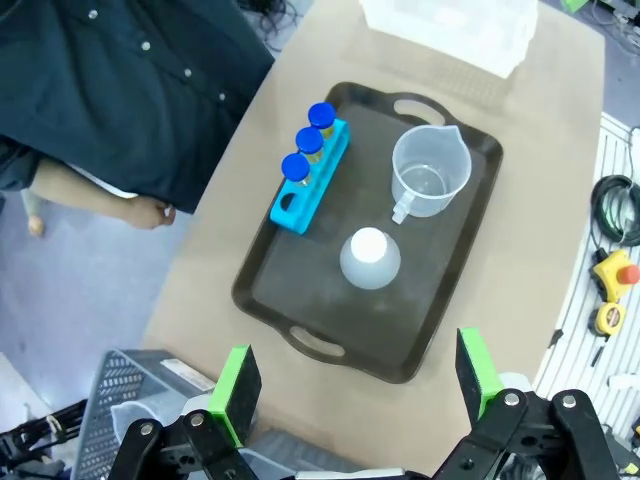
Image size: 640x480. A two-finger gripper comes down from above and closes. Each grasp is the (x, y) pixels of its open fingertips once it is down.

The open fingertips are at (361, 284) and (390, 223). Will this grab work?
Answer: Yes

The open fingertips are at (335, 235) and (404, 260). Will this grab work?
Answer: Yes

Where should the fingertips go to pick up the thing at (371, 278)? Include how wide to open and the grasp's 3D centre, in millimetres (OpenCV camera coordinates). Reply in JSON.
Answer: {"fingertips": [[354, 287], [389, 218]], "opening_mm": 88, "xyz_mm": [58, 8, 405]}

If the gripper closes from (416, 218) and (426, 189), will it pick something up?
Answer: Yes

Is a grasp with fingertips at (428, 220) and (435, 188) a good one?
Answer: Yes

